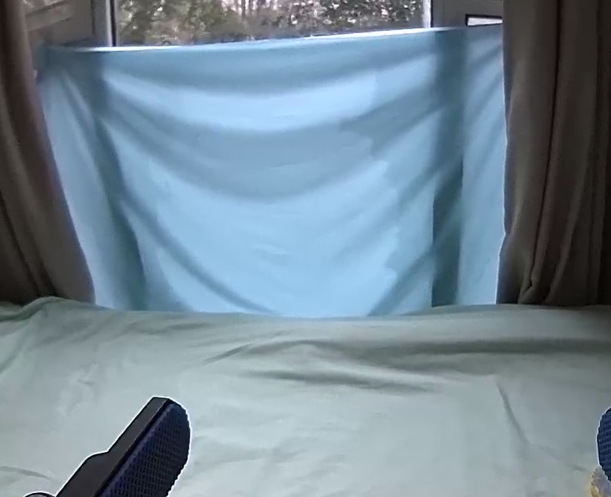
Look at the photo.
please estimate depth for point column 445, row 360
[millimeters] 787 mm.
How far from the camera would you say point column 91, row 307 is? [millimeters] 1055 mm.
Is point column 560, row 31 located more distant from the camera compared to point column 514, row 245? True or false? False.
